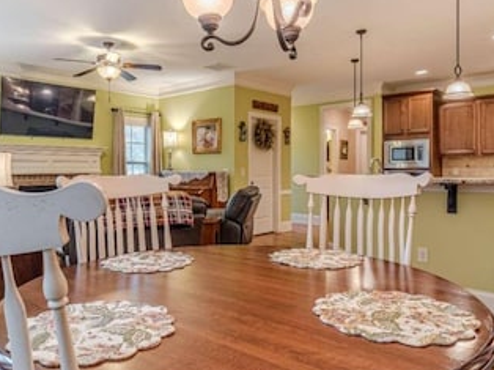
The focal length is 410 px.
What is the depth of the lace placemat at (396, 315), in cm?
96.8
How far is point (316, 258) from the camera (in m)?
1.600
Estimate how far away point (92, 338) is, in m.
0.905
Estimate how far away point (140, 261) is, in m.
1.580
